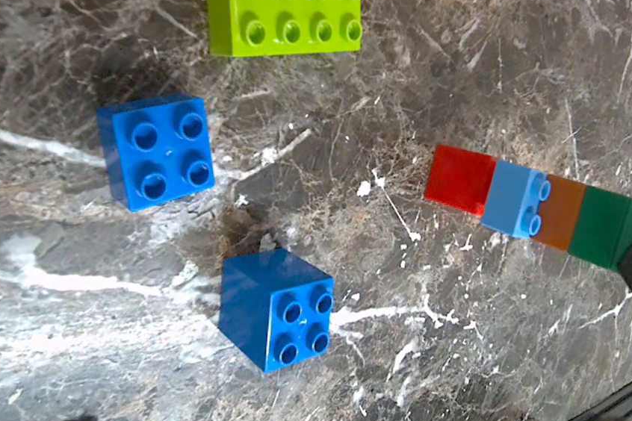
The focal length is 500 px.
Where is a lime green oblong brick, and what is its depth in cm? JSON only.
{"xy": [280, 7], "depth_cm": 19.2}
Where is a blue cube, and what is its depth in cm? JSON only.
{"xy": [150, 132], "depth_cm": 16.6}
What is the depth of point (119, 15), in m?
0.173
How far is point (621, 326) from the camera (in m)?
0.599
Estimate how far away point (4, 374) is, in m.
0.169
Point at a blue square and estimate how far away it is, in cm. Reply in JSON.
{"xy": [519, 185], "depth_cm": 23.8}
